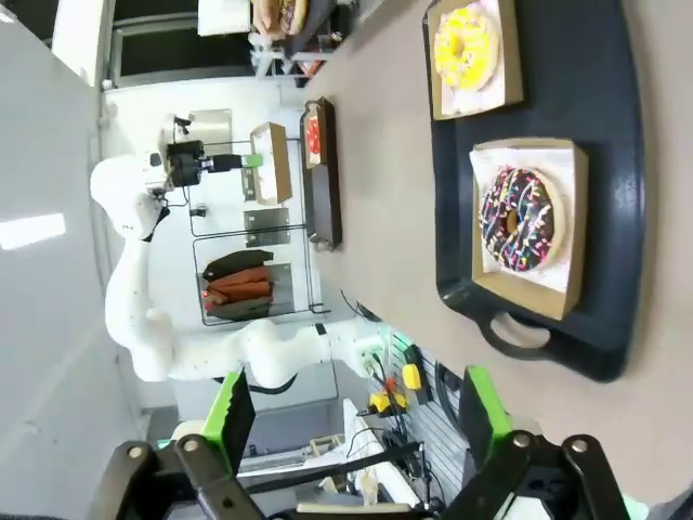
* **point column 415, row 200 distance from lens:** 23 inches
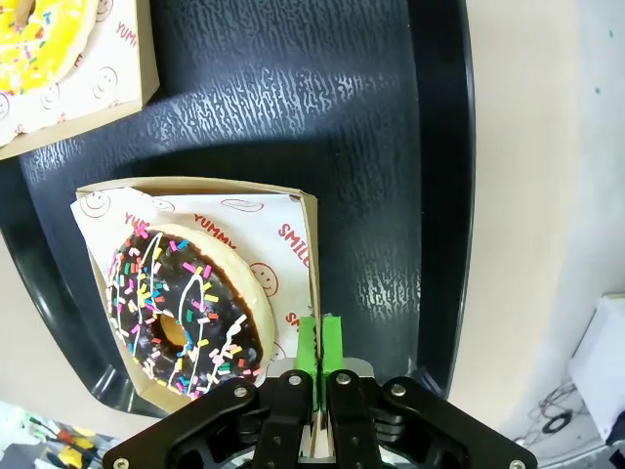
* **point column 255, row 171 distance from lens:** 7 inches
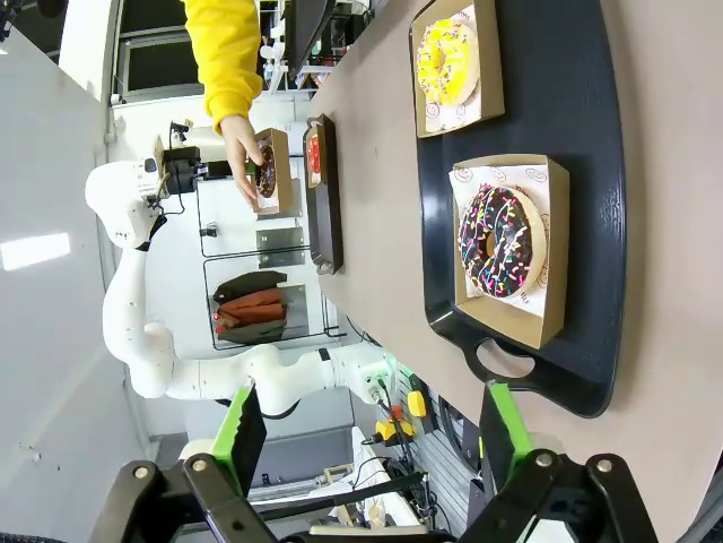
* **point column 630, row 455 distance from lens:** 10 inches
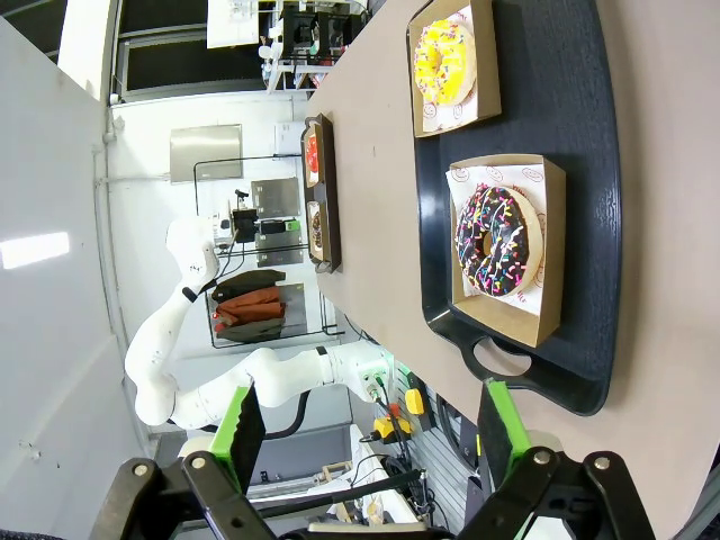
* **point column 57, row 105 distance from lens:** 92 inches
